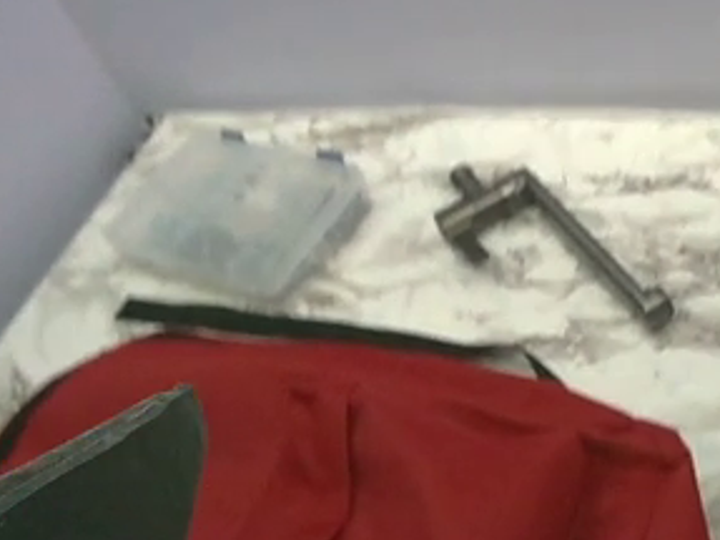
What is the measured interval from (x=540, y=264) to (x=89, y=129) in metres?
0.54

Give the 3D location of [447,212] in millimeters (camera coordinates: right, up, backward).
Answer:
(70, 45, -772)

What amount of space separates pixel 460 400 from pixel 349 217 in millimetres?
328

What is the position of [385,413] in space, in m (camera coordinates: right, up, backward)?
(0.015, -0.077, -0.535)

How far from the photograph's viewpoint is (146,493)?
0.13 meters

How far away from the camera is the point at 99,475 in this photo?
0.396ft

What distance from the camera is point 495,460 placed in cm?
49.8

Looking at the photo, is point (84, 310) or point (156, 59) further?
point (156, 59)

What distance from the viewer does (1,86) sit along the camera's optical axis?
0.96 meters

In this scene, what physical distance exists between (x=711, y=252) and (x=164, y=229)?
19.31 inches

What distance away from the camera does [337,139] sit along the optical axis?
929 mm

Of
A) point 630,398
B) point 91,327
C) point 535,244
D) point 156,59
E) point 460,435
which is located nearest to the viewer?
point 460,435

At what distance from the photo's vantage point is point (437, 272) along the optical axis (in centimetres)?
76.5

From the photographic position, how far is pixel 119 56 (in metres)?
1.05

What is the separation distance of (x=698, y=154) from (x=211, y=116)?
514mm

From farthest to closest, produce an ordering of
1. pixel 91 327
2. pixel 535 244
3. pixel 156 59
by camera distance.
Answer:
1. pixel 156 59
2. pixel 91 327
3. pixel 535 244

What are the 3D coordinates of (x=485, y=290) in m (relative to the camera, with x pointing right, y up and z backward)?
(0.095, -0.015, -0.734)

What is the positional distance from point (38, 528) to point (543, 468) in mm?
407

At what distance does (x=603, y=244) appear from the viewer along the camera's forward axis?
0.72 meters

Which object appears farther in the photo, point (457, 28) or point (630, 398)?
point (457, 28)

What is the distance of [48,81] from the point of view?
1.01 meters

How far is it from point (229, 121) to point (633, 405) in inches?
22.16

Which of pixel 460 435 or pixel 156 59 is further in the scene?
pixel 156 59
